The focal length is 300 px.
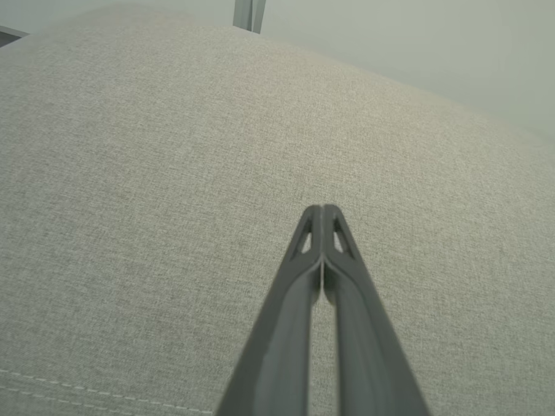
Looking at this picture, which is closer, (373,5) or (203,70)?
(203,70)

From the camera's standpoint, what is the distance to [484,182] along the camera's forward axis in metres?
0.268

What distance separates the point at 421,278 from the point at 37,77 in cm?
34.1

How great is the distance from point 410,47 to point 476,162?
1.579 ft

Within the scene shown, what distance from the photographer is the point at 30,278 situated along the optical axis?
166 mm

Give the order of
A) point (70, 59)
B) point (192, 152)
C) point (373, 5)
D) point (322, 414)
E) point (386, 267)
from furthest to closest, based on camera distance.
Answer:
point (373, 5), point (70, 59), point (192, 152), point (386, 267), point (322, 414)

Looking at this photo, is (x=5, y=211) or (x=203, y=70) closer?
(x=5, y=211)

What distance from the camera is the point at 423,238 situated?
0.215 metres

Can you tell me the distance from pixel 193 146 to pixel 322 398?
7.33 inches

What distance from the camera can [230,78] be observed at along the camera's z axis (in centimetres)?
30.0

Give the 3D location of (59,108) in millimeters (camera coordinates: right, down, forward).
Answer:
(-162, -74, 233)

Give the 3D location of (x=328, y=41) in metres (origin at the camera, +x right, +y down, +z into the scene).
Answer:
(0.117, -0.384, 0.664)

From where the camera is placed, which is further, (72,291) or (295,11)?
(295,11)

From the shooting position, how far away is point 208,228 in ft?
0.637

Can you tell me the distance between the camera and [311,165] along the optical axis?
237 millimetres

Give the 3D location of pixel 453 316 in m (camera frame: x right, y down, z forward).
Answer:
(0.117, 0.073, 0.188)

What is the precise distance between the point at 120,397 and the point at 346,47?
0.731 m

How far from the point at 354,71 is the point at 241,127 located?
0.234 meters

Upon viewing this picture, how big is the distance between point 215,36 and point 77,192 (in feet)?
0.900

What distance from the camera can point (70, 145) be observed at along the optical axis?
0.213 meters

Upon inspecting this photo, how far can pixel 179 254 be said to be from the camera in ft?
0.602

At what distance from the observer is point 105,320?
0.537 ft

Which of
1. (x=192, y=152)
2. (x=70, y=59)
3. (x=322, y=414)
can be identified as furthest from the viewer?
(x=70, y=59)
